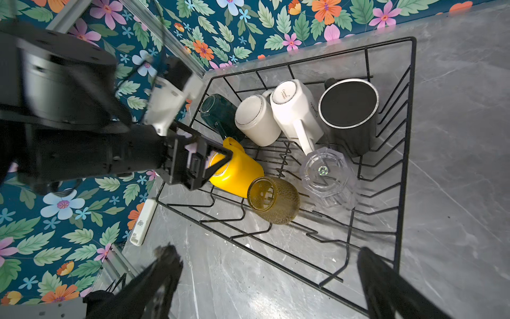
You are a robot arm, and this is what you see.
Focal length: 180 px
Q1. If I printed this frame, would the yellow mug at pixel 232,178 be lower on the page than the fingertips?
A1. No

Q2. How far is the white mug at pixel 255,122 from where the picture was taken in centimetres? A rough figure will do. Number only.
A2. 36

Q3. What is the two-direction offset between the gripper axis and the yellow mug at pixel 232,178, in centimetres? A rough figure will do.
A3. left: 6 / down: 10

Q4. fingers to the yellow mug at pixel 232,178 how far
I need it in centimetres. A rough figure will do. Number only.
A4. 24

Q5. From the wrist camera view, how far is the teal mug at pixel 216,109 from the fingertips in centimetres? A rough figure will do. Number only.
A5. 35

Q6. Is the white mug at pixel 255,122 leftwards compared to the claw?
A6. Yes

